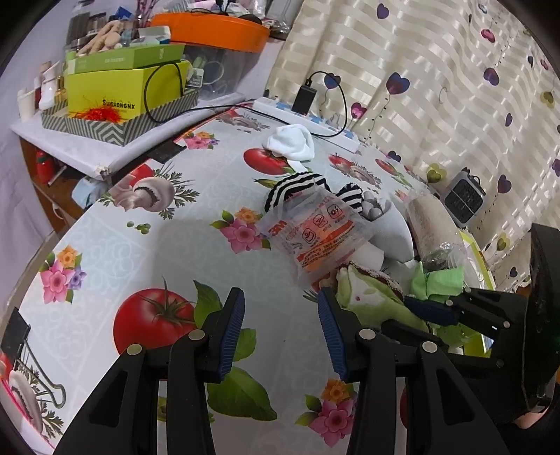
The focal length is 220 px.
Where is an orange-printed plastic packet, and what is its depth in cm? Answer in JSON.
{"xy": [319, 231], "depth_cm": 18.0}
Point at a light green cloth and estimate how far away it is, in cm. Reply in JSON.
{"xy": [362, 294], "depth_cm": 15.1}
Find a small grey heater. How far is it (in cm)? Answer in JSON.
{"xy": [459, 200], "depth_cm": 42.2}
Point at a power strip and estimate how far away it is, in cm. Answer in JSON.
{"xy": [347, 139], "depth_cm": 42.6}
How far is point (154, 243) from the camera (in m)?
0.157
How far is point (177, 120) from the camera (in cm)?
30.3
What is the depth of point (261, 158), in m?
0.288
